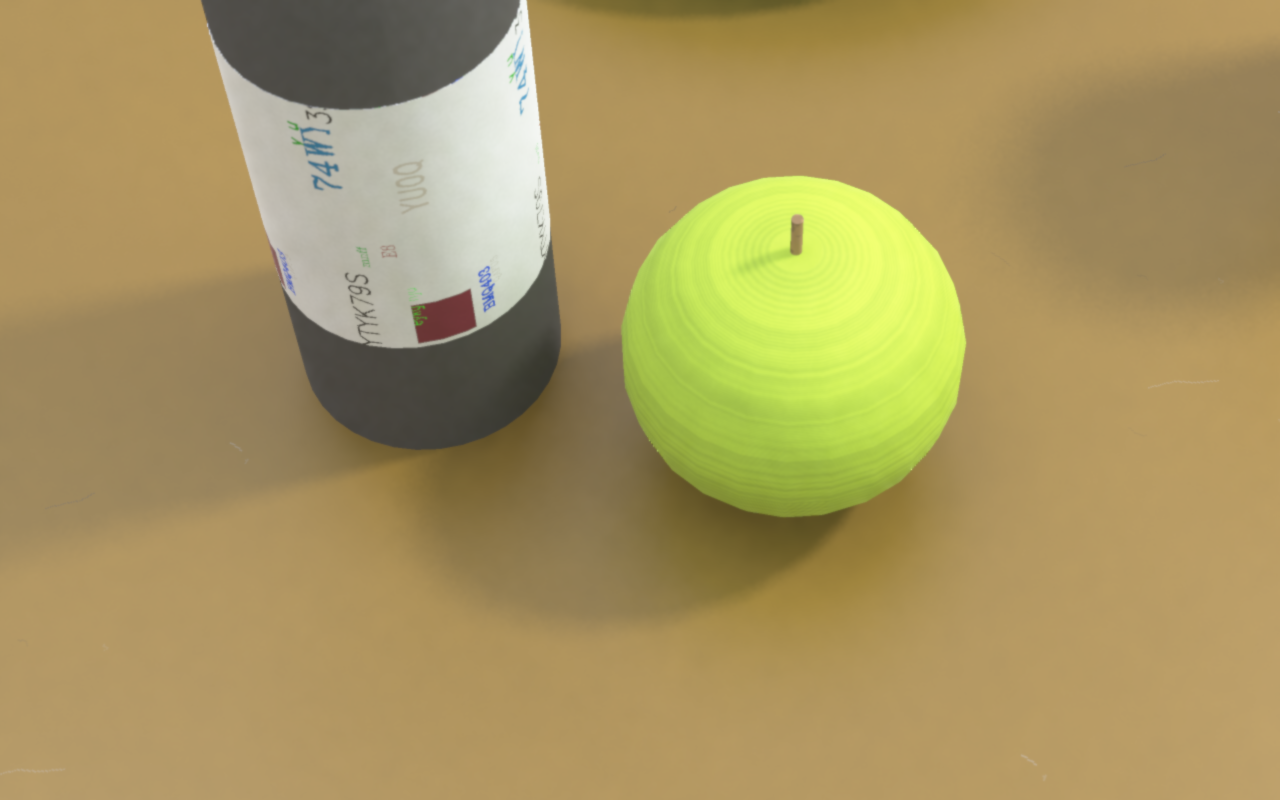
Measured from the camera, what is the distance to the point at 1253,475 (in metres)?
0.484

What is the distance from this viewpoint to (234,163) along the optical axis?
543mm

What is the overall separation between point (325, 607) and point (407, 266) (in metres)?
0.082

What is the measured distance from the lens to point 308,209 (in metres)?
0.428

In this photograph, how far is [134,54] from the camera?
0.564 metres

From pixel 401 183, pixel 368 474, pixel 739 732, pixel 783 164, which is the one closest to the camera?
pixel 401 183

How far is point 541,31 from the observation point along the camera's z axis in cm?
56.4

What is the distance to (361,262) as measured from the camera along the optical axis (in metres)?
0.437

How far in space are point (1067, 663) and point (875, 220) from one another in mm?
101

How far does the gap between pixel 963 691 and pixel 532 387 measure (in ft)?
0.386

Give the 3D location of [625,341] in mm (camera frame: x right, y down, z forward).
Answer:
(-3, -12, 459)

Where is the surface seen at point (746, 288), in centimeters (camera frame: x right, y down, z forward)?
(2.1, -2.2, 43.6)

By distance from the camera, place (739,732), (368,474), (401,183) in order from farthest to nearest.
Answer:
(368,474) > (739,732) > (401,183)

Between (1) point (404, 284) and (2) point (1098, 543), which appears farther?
(2) point (1098, 543)

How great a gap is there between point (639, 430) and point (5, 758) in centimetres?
15.3

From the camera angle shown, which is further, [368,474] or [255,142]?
[368,474]

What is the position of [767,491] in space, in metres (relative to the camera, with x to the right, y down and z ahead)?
(0.026, 0.019, 0.447)

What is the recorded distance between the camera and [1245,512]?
47.9 centimetres

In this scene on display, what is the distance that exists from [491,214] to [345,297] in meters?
0.036

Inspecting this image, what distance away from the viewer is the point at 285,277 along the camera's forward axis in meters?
0.462

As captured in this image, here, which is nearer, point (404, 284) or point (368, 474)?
point (404, 284)

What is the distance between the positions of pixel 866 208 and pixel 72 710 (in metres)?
0.196

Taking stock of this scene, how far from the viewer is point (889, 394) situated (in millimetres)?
436
